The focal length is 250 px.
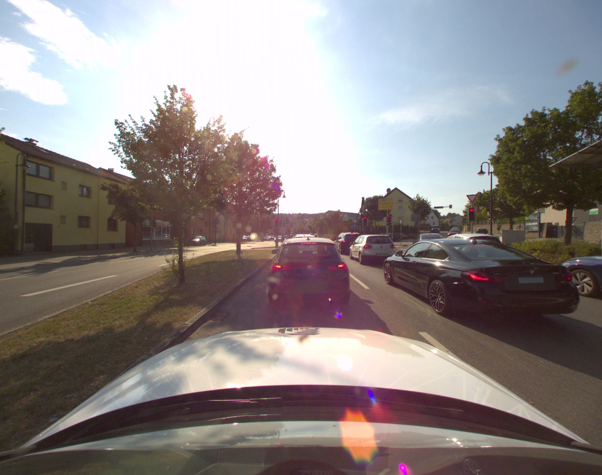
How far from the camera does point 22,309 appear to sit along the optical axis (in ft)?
16.9

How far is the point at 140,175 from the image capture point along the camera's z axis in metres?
6.02

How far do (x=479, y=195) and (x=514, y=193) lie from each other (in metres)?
9.14

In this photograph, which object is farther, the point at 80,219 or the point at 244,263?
the point at 80,219

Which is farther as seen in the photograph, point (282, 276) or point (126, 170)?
point (126, 170)

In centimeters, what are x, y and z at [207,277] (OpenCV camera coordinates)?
(-309, 129, 821)

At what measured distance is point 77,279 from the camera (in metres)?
8.87

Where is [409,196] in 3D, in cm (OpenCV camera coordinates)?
(2875, -1092, 6782)

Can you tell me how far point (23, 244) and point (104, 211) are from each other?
807 cm

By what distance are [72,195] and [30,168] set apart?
4.21 meters

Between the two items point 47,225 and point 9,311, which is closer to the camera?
point 9,311

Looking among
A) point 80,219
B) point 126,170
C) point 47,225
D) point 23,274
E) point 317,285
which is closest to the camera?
point 317,285

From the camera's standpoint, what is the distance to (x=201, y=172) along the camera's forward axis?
615 centimetres

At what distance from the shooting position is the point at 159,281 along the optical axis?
7.69 m

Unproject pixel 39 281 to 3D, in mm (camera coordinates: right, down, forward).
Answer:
(-8981, 1496, 8455)

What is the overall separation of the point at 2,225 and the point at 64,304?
1812 centimetres

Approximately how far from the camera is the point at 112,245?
1024 inches

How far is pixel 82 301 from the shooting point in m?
5.75

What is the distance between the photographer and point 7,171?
16787 millimetres

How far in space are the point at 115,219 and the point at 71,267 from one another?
40.2 feet

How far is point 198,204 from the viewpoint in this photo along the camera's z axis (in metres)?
7.33

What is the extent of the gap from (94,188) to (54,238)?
604cm

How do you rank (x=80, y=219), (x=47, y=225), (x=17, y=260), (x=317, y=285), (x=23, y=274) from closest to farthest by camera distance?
(x=317, y=285), (x=23, y=274), (x=17, y=260), (x=47, y=225), (x=80, y=219)
